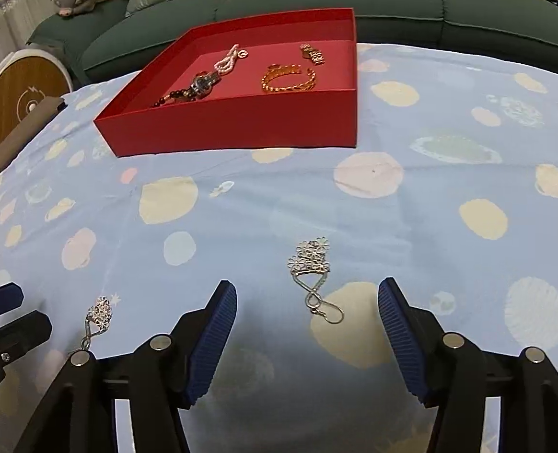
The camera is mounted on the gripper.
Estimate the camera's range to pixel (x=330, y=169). 7.9 in
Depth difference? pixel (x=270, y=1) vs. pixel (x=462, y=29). 5.0 in
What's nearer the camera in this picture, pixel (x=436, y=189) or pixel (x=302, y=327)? pixel (x=302, y=327)
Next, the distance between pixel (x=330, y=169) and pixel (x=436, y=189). 2.9 in
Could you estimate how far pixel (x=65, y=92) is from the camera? 37.6 in
